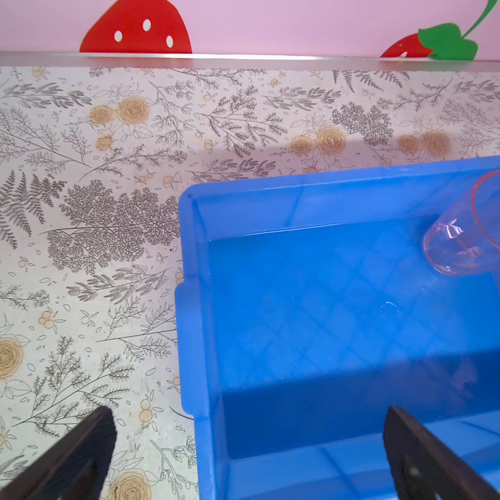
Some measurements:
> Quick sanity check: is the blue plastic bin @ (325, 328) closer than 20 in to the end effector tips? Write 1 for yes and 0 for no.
1
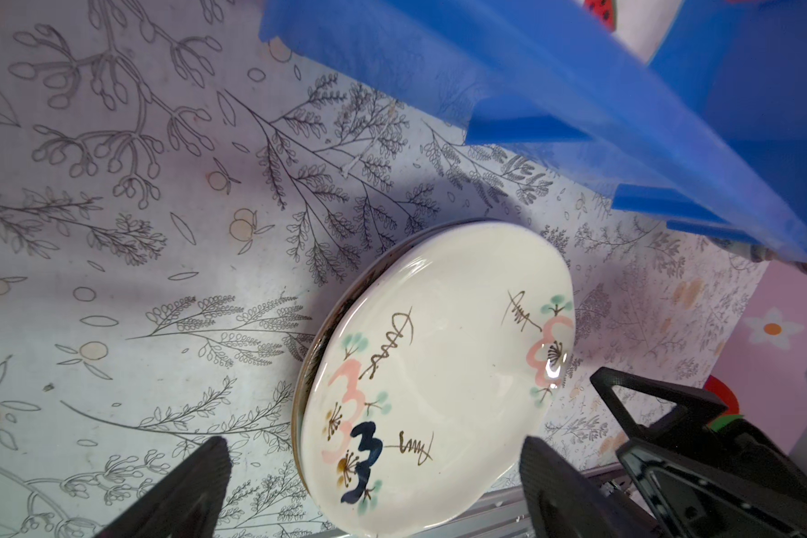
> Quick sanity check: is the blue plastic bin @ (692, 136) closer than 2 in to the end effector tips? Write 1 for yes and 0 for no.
0
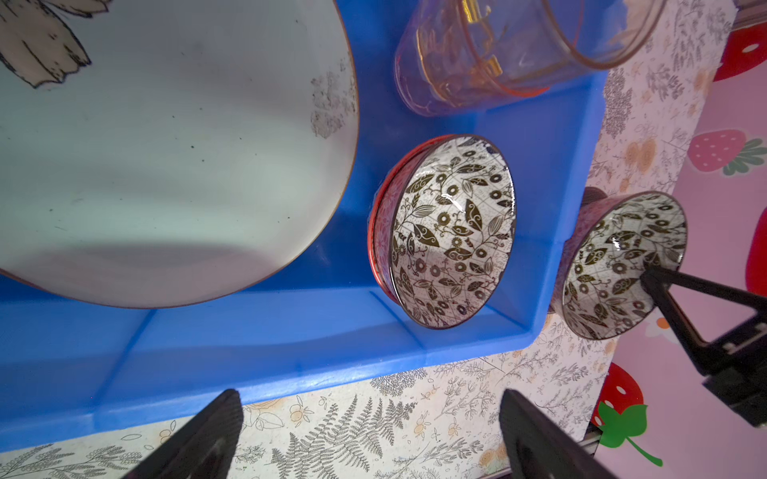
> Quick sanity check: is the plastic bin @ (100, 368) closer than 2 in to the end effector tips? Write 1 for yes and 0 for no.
0
